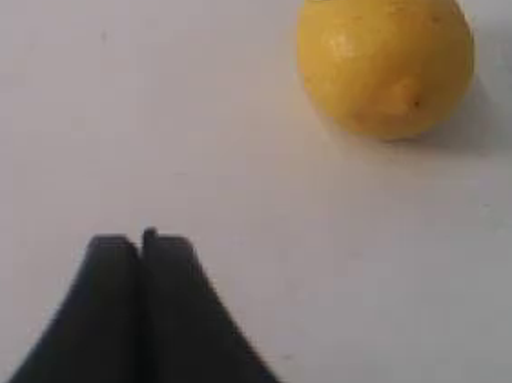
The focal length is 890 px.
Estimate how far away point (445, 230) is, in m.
0.27
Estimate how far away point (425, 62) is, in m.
0.27
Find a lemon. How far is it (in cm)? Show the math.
Position in the image: (381, 39)
Edge pixels: (297, 47), (472, 47)
Span in the image = 472 − 297 = 175 px
Actual span ≈ 5.2 cm
Depth = focal length × actual span ÷ span in the image = 890 × 5.2 ÷ 175 = 26.4 cm
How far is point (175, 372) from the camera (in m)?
0.08
